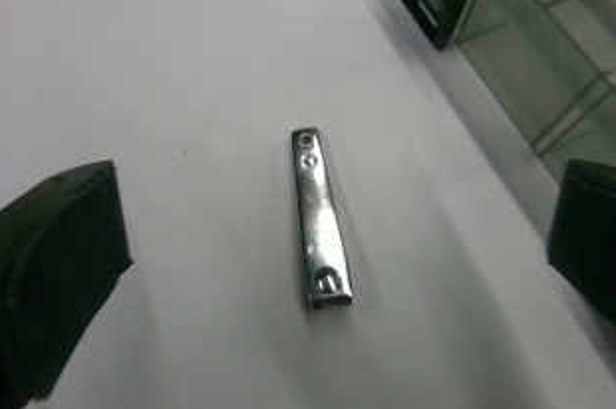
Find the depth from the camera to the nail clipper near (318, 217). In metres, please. 0.129 metres
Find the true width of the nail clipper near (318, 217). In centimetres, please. 1.1 centimetres
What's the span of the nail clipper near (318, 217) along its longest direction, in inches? 2.2 inches
